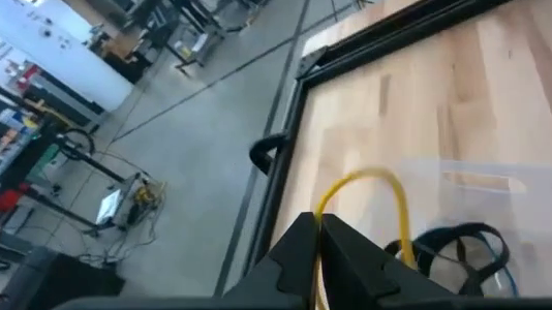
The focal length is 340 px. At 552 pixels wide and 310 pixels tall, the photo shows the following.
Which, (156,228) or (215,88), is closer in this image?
(156,228)

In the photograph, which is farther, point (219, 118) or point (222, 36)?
point (222, 36)

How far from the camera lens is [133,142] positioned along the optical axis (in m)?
4.418

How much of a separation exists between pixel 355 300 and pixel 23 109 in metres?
3.396

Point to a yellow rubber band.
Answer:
[403, 213]

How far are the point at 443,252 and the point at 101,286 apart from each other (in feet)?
8.668

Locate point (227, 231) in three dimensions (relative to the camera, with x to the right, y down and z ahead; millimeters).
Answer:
(-293, 473, 2045)

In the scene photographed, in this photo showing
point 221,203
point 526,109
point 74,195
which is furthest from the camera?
point 74,195

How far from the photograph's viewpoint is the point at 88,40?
4.850 m

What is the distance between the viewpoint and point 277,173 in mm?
491

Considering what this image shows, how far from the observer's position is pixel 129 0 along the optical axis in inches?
156.80

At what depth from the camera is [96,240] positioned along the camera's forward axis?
127.01 inches

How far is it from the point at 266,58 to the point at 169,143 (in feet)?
4.468

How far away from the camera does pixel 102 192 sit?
355.0 cm

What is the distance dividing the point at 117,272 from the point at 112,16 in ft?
12.603

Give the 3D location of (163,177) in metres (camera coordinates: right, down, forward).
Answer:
(-1.047, 0.210, 3.163)

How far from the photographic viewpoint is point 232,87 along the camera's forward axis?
3382 millimetres

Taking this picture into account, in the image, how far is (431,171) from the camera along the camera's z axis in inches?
13.48
